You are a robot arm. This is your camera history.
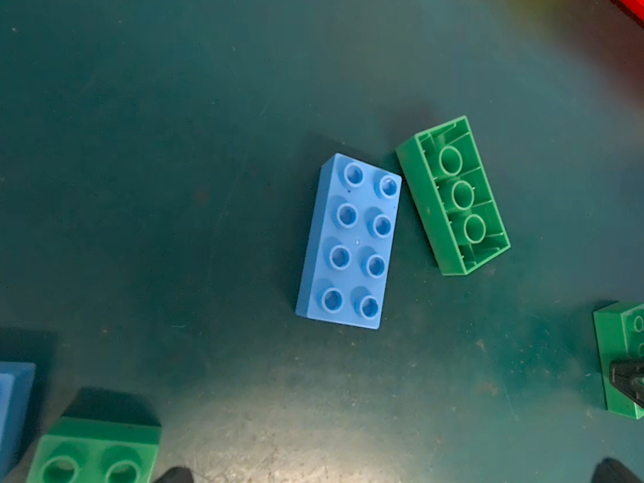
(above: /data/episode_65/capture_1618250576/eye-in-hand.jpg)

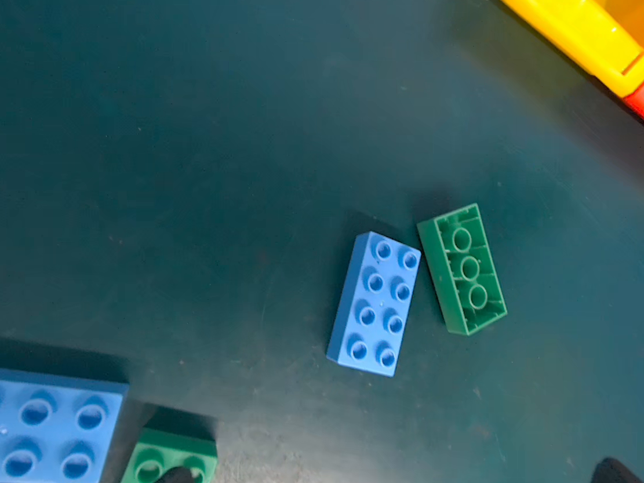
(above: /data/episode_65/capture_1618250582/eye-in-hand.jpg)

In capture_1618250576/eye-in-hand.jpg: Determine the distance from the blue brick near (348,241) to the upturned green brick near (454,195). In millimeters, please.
63 mm.
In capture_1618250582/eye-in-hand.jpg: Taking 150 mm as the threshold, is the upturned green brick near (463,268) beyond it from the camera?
Yep.
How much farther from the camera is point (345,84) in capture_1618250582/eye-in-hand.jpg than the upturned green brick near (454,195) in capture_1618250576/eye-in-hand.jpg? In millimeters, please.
37 mm.
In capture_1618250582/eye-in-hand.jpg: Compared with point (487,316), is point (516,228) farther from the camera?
Yep.
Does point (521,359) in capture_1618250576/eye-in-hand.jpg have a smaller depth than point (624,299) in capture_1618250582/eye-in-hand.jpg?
Yep.
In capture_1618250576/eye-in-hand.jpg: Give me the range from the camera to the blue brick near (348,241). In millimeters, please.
161 mm.
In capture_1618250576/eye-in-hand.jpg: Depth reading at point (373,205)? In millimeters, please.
165 mm.
